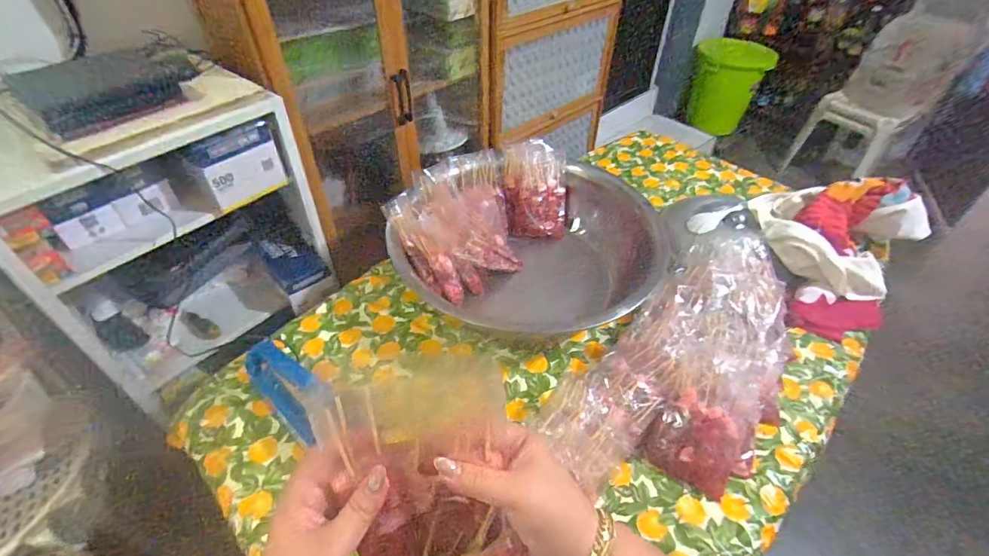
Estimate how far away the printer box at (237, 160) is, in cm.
90.1
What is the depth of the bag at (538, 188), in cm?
117.4
